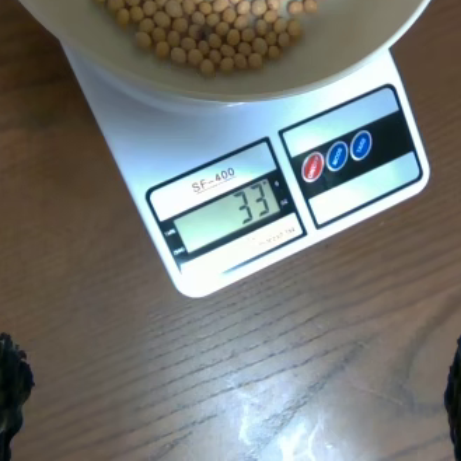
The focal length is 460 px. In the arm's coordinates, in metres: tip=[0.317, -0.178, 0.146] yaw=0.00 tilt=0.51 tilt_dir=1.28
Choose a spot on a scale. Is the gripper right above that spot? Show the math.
Scale: at (255, 175)
Spot straight below the gripper: (196, 282)
Offset right in the image ≈ 0.029 m
Offset up in the image ≈ 0.055 m
Image right, in the arm's axes = (cos(yaw), sin(yaw)) = (cos(0.00), sin(0.00)) = (1.000, 0.000)
Image up, in the arm's axes = (-sin(yaw), cos(yaw)) = (0.000, 1.000)
Move = offset right · image right + offset up · image up = 0.029 · (1.000, 0.000) + 0.055 · (0.000, 1.000) = (0.029, 0.055) m
New position = tip + move = (0.317, -0.178) + (0.029, 0.055) = (0.346, -0.123) m
Length of the move = √(0.029² + 0.055²) = 0.062 m
Lined up (within 0.02 m)? 0.062 ≥ 0.02, so no
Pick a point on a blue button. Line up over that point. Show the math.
Blue button: at (360, 145)
Spot straight below the gripper: (196, 282)
Offset right in the image ≈ 0.085 m
Offset up in the image ≈ 0.072 m
Image right, in the arm's axes = (cos(yaw), sin(yaw)) = (cos(0.00), sin(0.00)) = (1.000, 0.000)
Image up, in the arm's axes = (-sin(yaw), cos(yaw)) = (0.000, 1.000)
Move = offset right · image right + offset up · image up = 0.085 · (1.000, 0.000) + 0.072 · (0.000, 1.000) = (0.085, 0.072) m
New position = tip + move = (0.317, -0.178) + (0.085, 0.072) = (0.402, -0.106) m
Length of the move = √(0.085² + 0.072²) = 0.111 m
Already lined up (within 0.02 m)? 0.111 ≥ 0.02, so no
